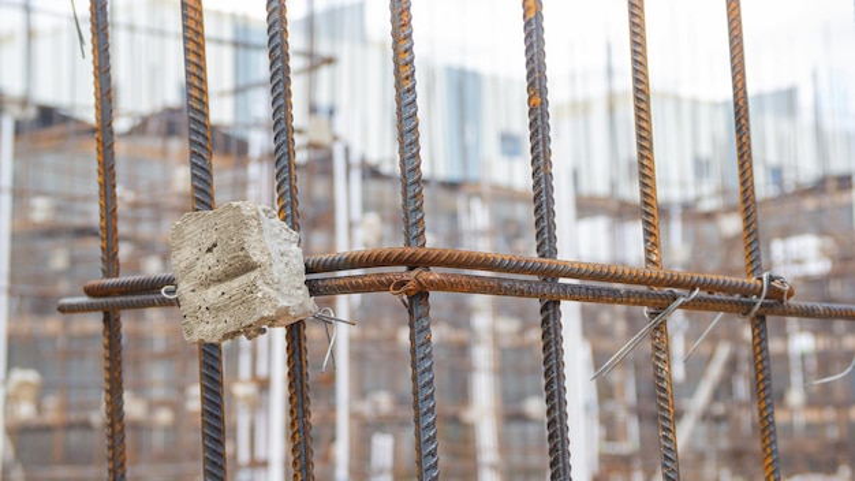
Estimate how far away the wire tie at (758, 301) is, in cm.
110.7
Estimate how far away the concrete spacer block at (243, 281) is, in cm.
95.8
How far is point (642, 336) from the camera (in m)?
1.05
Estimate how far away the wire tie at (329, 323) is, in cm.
97.7
